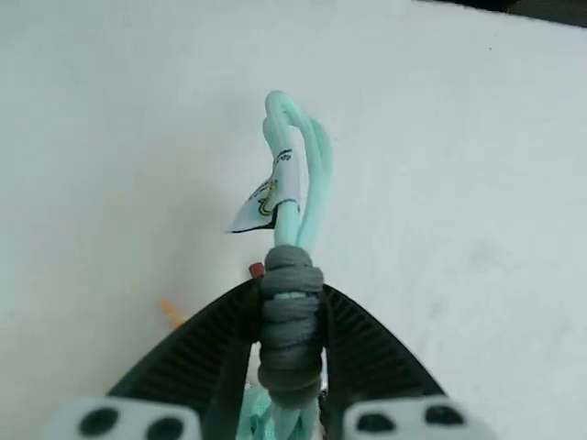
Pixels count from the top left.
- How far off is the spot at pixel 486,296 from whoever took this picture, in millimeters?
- approximately 261 millimeters
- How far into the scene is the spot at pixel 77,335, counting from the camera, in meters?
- approximately 0.264 meters
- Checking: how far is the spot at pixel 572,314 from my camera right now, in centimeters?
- approximately 25.7 centimeters
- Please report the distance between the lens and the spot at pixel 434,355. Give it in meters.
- approximately 0.255 meters
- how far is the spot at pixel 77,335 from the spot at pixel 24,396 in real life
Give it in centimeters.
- approximately 4.9 centimeters
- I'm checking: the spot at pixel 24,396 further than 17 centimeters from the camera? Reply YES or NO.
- YES
